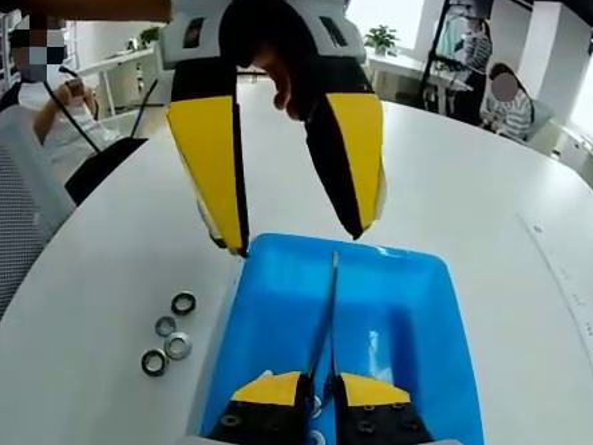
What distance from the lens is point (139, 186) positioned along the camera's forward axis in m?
0.298

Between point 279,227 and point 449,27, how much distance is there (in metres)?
1.898

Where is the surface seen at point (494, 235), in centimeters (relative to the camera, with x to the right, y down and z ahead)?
(23.4, 1.0, 27.7)

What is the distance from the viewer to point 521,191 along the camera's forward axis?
0.386 m

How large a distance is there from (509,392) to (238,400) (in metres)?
0.195

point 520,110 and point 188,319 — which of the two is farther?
point 520,110

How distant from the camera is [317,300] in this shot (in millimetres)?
192

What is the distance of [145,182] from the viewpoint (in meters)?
0.304

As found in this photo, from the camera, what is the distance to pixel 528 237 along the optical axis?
0.922 feet

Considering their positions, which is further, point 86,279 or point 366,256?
point 86,279

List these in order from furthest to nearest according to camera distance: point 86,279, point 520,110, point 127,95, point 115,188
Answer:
1. point 127,95
2. point 520,110
3. point 115,188
4. point 86,279

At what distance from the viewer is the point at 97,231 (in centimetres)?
23.7

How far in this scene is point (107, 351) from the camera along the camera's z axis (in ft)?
0.487

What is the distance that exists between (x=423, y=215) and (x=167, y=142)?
0.369 m

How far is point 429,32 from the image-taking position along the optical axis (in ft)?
9.875

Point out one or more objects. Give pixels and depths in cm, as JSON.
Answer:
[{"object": "blue container", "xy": [414, 323], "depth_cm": 17.3}, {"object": "tweezers", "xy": [327, 323], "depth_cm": 17.7}]

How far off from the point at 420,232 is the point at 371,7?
4160mm

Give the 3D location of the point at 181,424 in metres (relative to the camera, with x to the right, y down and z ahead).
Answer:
(-0.069, 0.112, 0.122)
